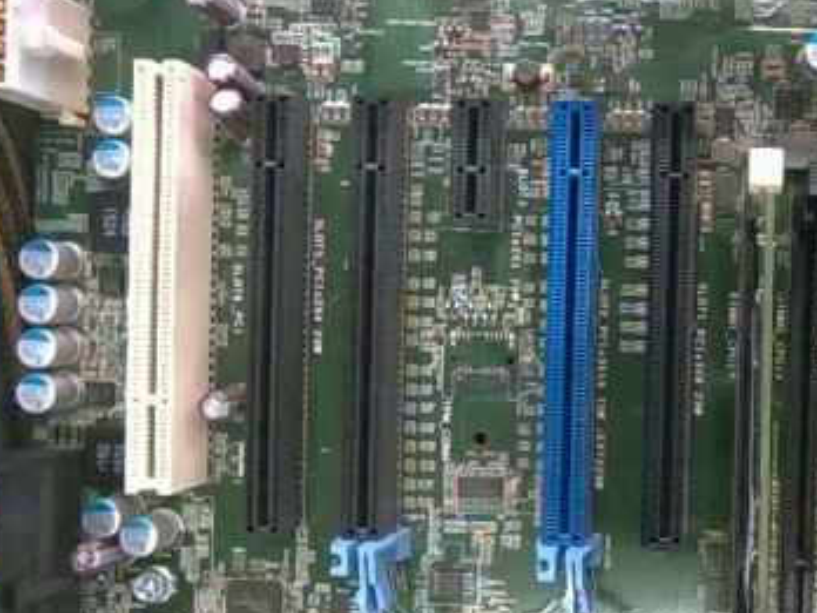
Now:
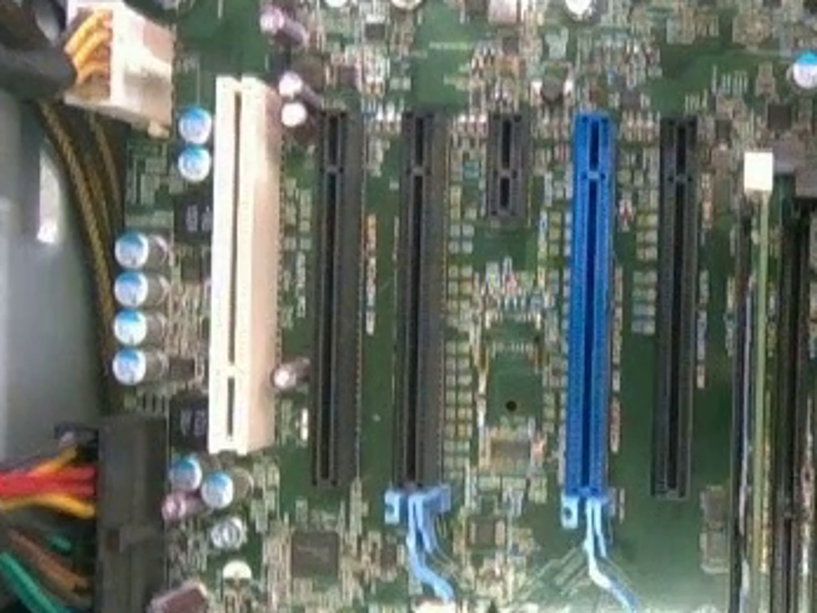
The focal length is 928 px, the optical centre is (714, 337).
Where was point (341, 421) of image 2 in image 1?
[283, 456]
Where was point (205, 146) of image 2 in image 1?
[123, 138]
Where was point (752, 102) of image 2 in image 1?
[758, 87]
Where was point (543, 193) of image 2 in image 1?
[516, 193]
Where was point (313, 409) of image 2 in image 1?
[250, 442]
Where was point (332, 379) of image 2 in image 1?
[271, 407]
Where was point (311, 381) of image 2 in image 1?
[247, 410]
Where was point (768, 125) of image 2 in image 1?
[777, 114]
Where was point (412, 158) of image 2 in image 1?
[364, 151]
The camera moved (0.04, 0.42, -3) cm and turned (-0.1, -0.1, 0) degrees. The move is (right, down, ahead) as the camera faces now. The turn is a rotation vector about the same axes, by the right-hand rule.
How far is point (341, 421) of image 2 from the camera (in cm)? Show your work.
Same point in image 1: (283, 456)
Lens distortion: small
Without the rotation = (283, 456) rotated by (0.1, 0.1, 0) degrees = (285, 454)
Parallax in x = 285 - 341 = -56 px
Pixels from centre = 285 - 714 = -429 px
Depth = (focal length * move right - pixels from centre * move ahead) / parallax = (928 * 0.04 - (-429) * (-3)) / (-56) = (37.12 - 1287) / (-56) = -1249.88 / (-56) = 22.3 cm
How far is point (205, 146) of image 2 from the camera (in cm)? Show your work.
Same point in image 1: (123, 138)
Lens distortion: small
Without the rotation = (123, 138) rotated by (0.1, 0.1, 0) degrees = (125, 137)
Parallax in x = 125 - 205 = -80 px
Pixels from centre = 125 - 714 = -589 px
Depth = (focal length * move right - pixels from centre * move ahead) / parallax = (928 * 0.04 - (-589) * (-3)) / (-80) = (37.12 - 1767) / (-80) = -1729.88 / (-80) = 21.6 cm
